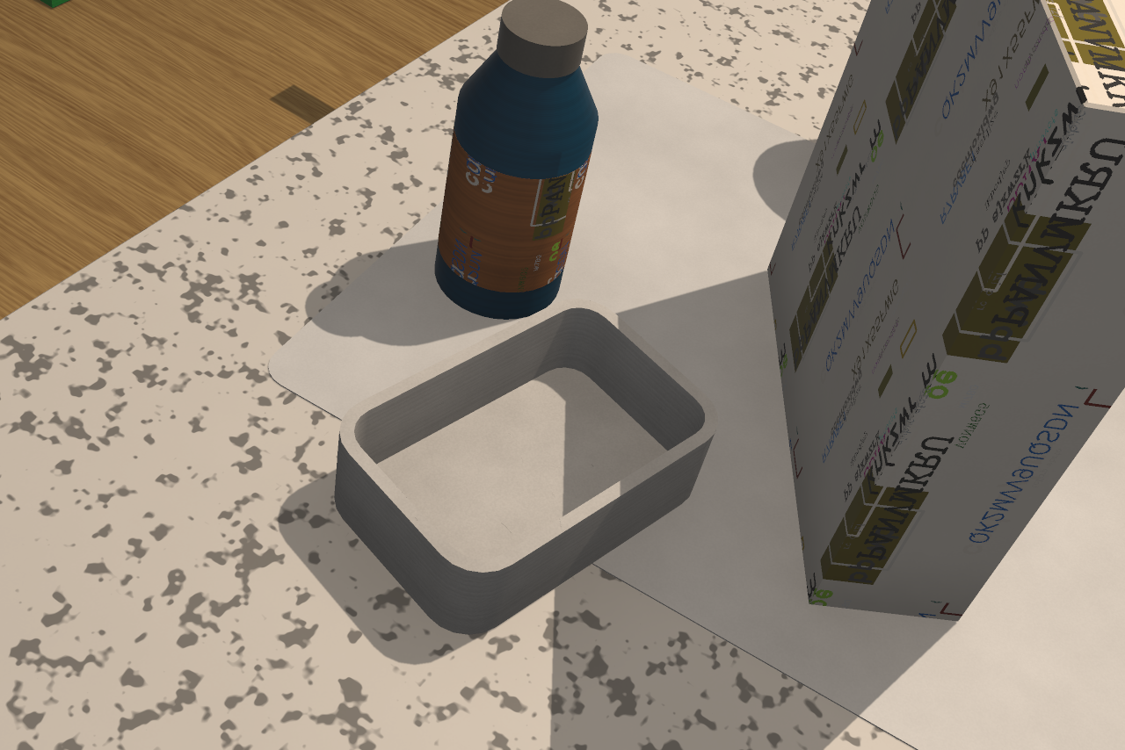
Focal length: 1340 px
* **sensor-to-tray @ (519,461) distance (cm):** 47.8
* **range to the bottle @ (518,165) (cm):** 47.3
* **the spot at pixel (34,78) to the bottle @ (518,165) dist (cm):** 123.4
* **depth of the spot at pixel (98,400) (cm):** 46.9
